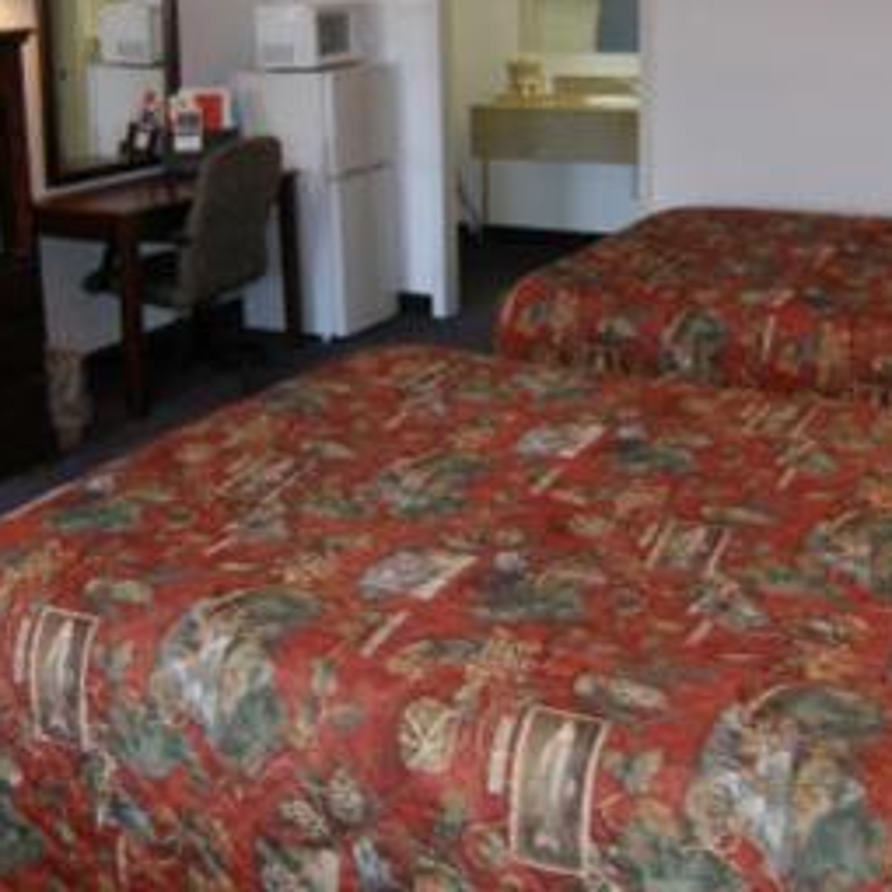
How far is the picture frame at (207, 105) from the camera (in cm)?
550.6
